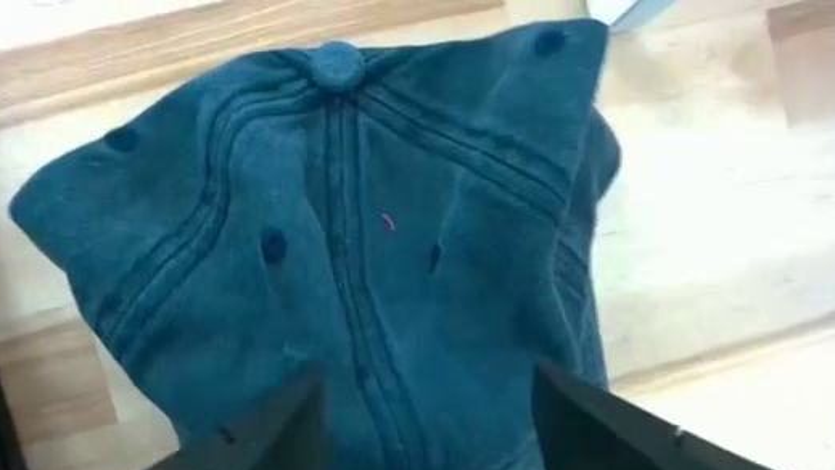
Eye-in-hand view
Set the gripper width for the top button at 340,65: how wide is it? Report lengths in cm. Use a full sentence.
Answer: The span of the top button at 340,65 from edge to edge is 1.7 centimetres.
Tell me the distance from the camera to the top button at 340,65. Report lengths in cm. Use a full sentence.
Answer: Looking through the camera, the top button at 340,65 is about 16.8 centimetres away.
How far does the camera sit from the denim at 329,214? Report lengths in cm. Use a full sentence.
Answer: The depth at the denim at 329,214 is 16.1 centimetres.
